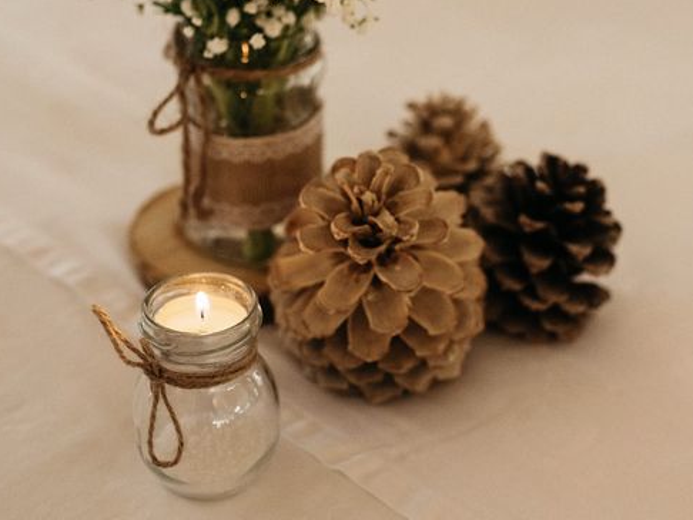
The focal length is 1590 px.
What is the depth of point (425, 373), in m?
0.712
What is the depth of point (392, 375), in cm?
71.7
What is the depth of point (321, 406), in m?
0.720
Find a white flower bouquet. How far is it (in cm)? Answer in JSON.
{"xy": [248, 32], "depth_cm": 73.0}
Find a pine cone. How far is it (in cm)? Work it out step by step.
Location: (378, 278)
Edge pixels: (370, 153), (384, 401)
Size in the image = sqrt((384 - 370)**2 + (401 - 153)**2) = 248 px
Physical size ~ 11.0 cm
Depth = focal length * physical size / size in the image = 1590 * 11.0 / 248 = 70.5 cm
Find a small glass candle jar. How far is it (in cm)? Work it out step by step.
Location: (207, 385)
Edge pixels: (201, 274), (210, 496)
Size in the image = sqrt((210 - 201)**2 + (496 - 274)**2) = 222 px
Physical size ~ 9.3 cm
Depth = focal length * physical size / size in the image = 1590 * 9.3 / 222 = 66.6 cm
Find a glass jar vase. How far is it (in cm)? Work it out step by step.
Location: (250, 141)
Edge pixels: (227, 258), (270, 42)
Size in the image = sqrt((270 - 227)**2 + (258 - 42)**2) = 220 px
Physical size ~ 10.6 cm
Depth = focal length * physical size / size in the image = 1590 * 10.6 / 220 = 76.6 cm
